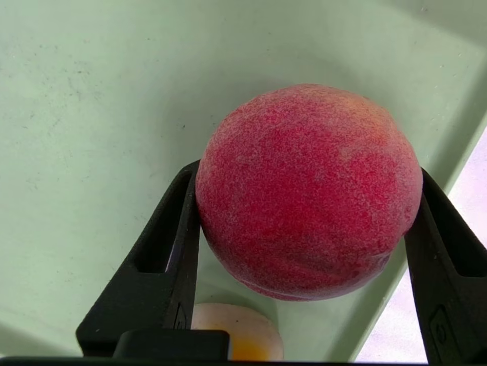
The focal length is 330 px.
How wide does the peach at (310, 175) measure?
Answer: 6.0 cm.
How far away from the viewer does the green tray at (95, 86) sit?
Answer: 15.1 cm.
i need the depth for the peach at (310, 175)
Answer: 8.3 cm.
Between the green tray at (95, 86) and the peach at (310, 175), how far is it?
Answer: 12.1 cm.
